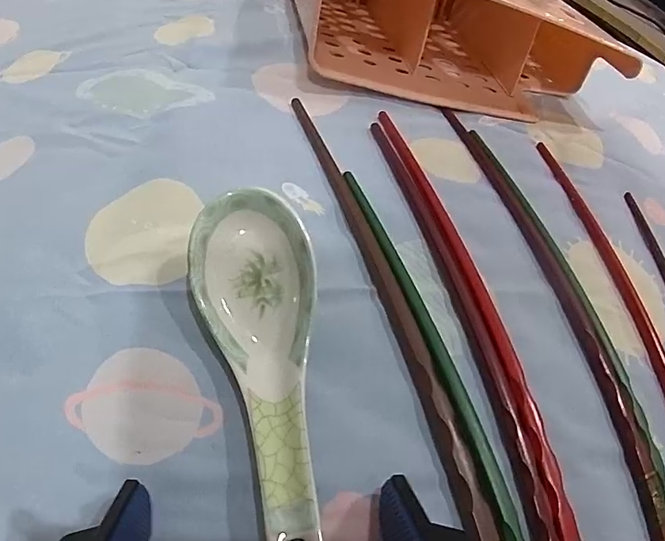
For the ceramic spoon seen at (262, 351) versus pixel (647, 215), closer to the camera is the ceramic spoon seen at (262, 351).
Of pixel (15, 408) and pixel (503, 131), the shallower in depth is pixel (15, 408).
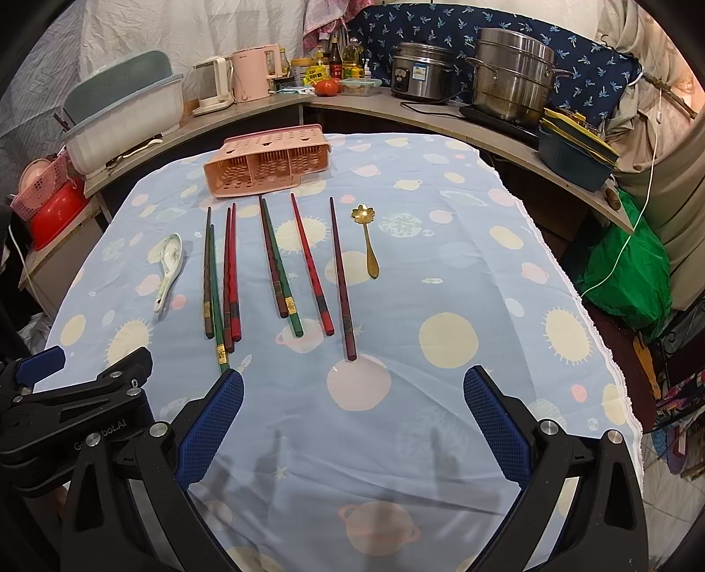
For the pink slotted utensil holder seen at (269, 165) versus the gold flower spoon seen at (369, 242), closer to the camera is the gold flower spoon.
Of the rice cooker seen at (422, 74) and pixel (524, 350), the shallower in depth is pixel (524, 350).
